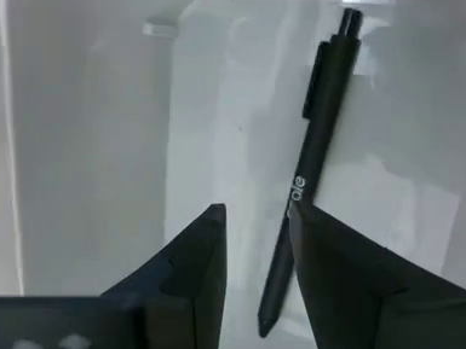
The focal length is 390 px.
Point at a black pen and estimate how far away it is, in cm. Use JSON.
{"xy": [335, 56], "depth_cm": 14.6}
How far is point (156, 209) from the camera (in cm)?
19.2
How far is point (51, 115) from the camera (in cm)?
12.7
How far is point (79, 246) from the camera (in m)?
0.151
